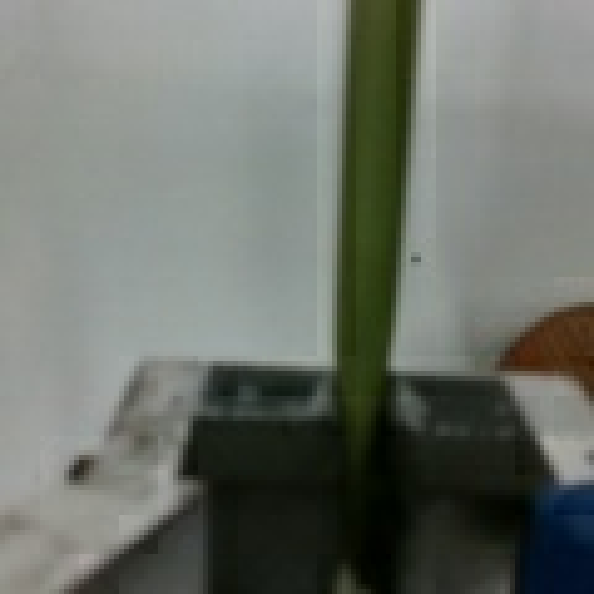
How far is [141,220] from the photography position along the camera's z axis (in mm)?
296

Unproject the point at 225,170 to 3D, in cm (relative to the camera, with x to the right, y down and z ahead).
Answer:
(-3.7, -5.8, 28.9)

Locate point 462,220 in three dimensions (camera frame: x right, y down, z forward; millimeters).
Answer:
(56, -40, 298)

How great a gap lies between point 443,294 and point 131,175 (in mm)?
133

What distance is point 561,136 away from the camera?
0.285 meters

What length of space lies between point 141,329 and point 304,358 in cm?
6.9

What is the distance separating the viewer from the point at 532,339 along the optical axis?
1.007ft

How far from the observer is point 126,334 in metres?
0.314

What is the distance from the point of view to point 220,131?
28.3cm

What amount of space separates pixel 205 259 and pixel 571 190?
147mm

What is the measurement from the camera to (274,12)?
267mm

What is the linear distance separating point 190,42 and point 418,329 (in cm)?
14.2

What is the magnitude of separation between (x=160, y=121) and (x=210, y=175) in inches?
1.04

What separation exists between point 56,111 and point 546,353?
0.209 m

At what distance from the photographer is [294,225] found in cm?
29.7

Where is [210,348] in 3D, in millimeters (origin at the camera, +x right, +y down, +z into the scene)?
(-47, 12, 317)

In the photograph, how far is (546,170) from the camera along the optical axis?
0.952 ft

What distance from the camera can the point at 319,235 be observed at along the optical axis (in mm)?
299
